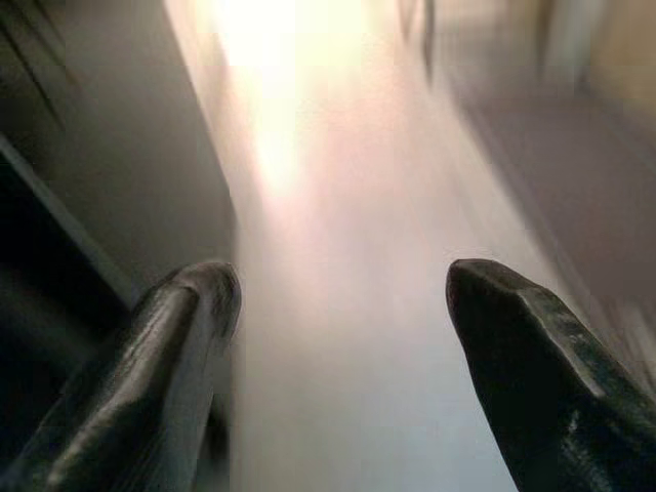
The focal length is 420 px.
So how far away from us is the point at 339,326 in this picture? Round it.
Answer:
Roughly 34 inches from the viewpoint.
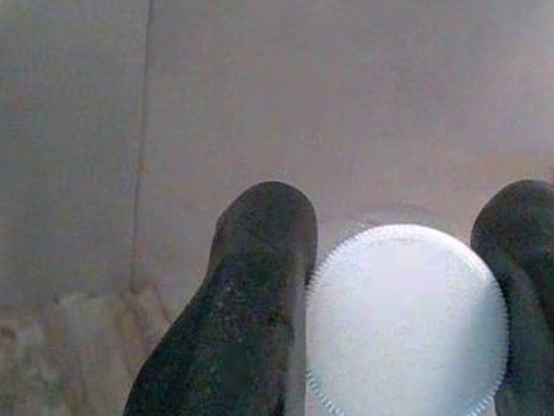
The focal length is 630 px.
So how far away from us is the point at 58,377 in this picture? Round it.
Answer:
Roughly 30 inches from the viewpoint.
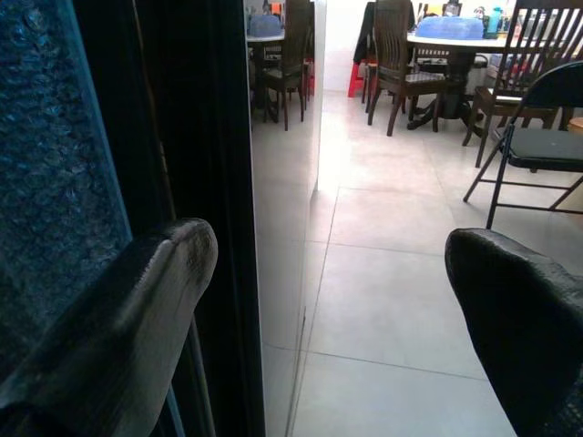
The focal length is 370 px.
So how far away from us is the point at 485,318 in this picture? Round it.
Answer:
Roughly 3 inches from the viewpoint.
